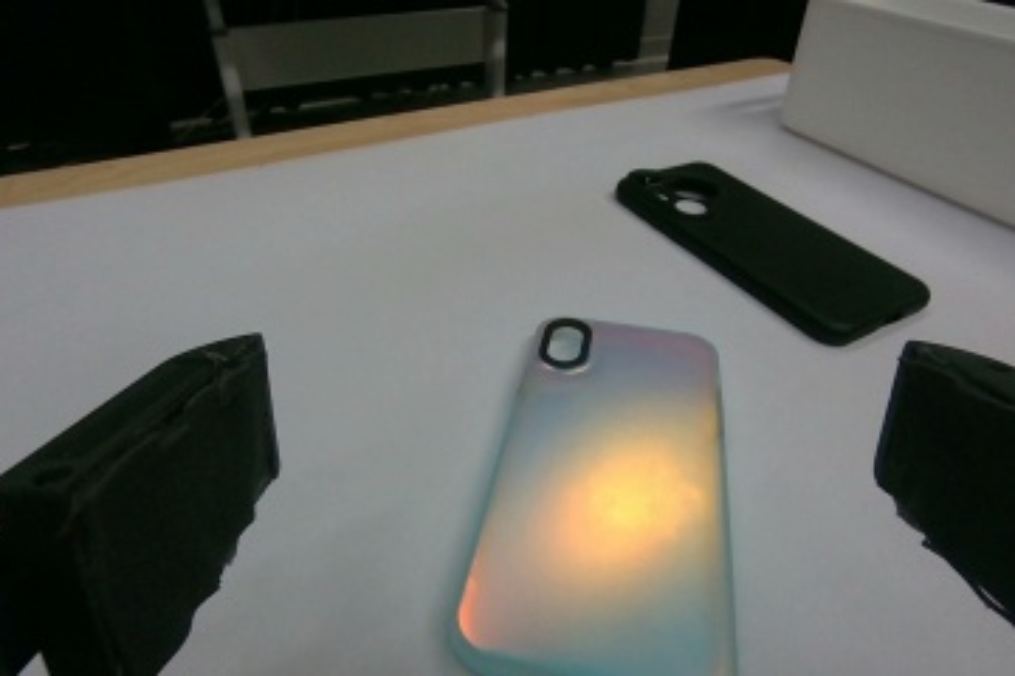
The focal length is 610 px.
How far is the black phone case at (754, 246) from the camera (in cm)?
32.5
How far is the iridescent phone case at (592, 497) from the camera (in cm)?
19.3
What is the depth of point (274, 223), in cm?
32.3
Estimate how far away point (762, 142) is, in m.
0.450
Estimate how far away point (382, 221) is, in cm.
33.3
